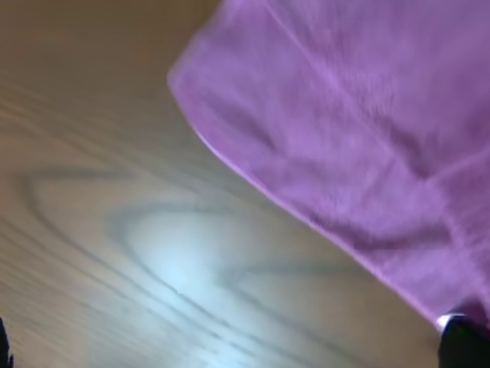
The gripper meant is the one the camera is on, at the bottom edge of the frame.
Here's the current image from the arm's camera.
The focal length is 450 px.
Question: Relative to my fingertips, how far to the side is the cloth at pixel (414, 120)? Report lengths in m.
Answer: 0.118 m right

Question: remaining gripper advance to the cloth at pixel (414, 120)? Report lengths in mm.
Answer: approx. 191 mm

